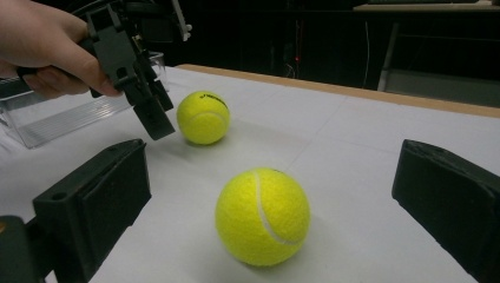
What distance is the box from the camera at? -> ~34.0 centimetres
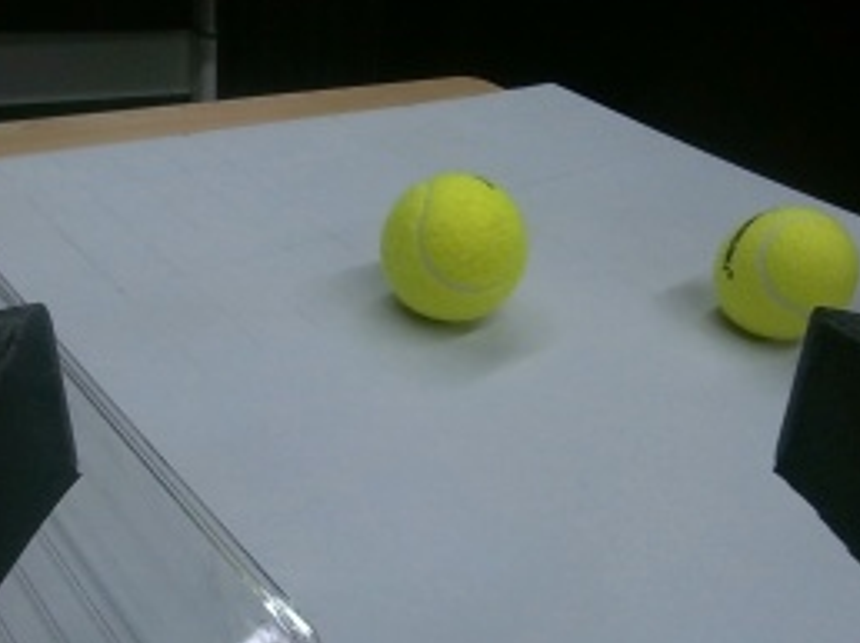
What distance is the tennis ball at (455, 231) from the camera at? -> ~30.1 centimetres
